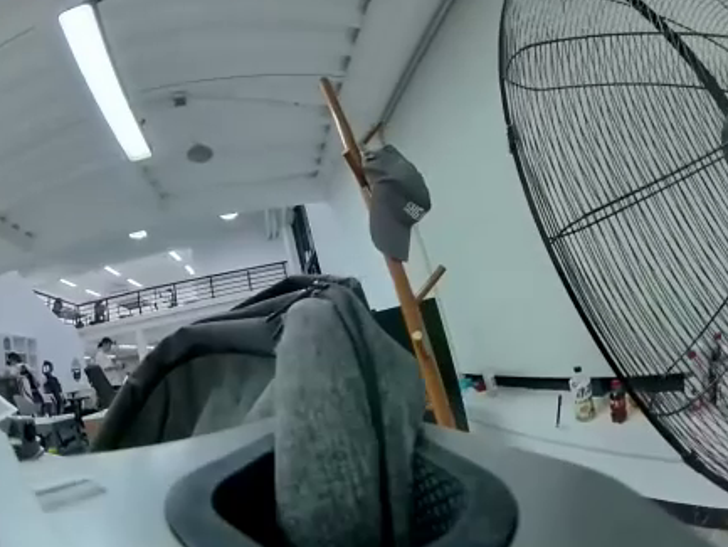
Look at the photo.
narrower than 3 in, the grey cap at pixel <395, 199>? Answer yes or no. No
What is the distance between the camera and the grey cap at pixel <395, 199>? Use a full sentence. Looking through the camera, the grey cap at pixel <395, 199> is about 48 cm away.
